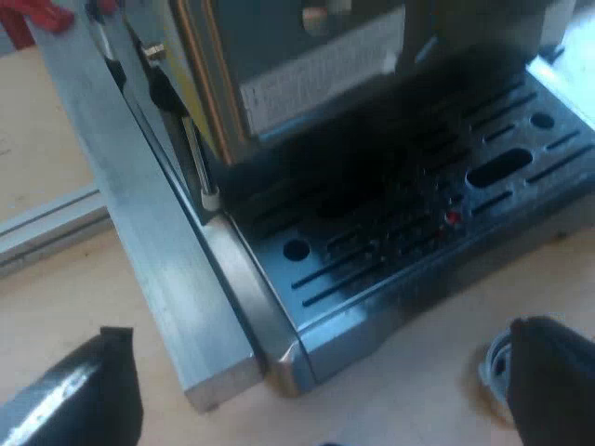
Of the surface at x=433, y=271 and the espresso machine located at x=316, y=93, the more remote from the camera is the surface at x=433, y=271.
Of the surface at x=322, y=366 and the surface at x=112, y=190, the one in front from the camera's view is the surface at x=322, y=366.
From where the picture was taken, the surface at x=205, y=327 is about 38 centimetres away.
